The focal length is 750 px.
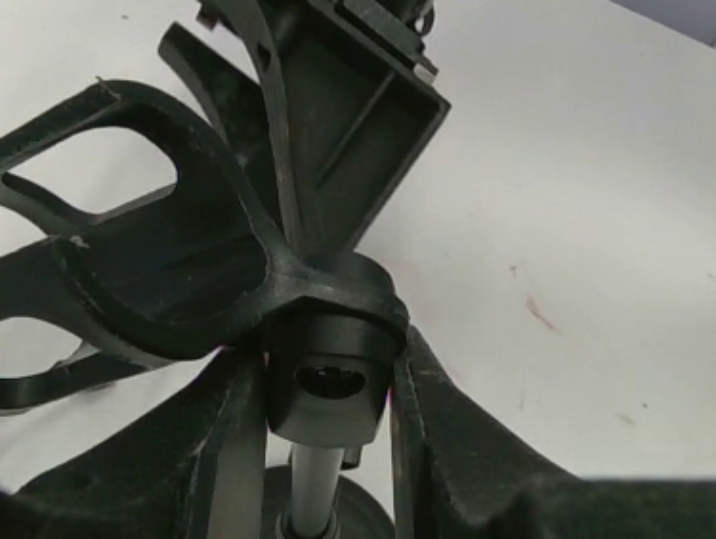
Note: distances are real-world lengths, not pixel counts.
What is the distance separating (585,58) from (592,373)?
0.289 m

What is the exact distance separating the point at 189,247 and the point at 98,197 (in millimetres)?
377

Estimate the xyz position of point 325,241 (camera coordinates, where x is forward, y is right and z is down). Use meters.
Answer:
(0.258, -0.011, -0.010)

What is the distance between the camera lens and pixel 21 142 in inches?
4.20

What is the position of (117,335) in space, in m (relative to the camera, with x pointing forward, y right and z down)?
(0.093, -0.030, 0.008)

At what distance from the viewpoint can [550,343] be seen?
0.479 meters

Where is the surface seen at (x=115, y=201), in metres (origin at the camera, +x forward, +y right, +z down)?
(0.463, -0.150, -0.042)

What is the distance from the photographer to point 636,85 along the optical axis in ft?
2.034

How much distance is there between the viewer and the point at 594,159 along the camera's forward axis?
1.859 feet

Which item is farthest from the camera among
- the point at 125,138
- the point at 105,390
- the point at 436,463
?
the point at 125,138

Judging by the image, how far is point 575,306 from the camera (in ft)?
1.628

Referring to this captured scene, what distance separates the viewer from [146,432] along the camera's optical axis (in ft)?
0.302

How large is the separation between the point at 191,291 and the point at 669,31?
0.672 metres

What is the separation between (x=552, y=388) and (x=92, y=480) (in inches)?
16.45

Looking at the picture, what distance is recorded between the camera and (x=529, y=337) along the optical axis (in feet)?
1.565

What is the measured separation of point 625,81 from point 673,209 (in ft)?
0.420

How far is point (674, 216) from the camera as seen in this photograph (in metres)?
0.554

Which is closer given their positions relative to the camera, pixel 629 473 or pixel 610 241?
pixel 629 473

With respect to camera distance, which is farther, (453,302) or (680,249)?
(680,249)

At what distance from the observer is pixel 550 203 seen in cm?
53.6

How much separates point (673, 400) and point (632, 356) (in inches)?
1.43

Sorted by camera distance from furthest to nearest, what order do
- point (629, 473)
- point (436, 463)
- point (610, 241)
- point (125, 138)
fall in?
point (610, 241) → point (125, 138) → point (629, 473) → point (436, 463)

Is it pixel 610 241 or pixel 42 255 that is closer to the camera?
pixel 42 255
